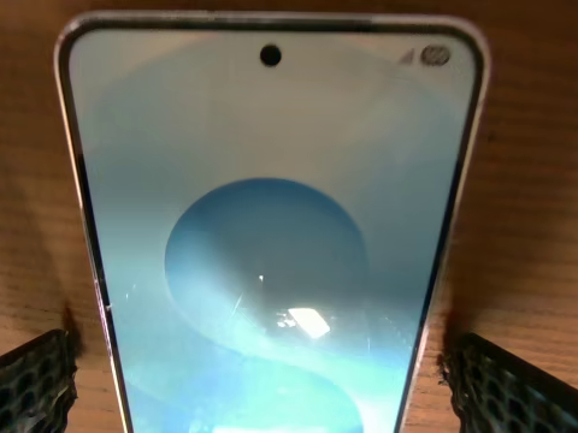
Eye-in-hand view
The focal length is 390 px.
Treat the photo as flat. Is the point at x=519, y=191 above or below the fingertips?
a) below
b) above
b
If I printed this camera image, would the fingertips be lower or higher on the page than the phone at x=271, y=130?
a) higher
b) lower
b
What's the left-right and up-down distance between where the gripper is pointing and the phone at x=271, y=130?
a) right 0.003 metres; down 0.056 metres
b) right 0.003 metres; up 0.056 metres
b
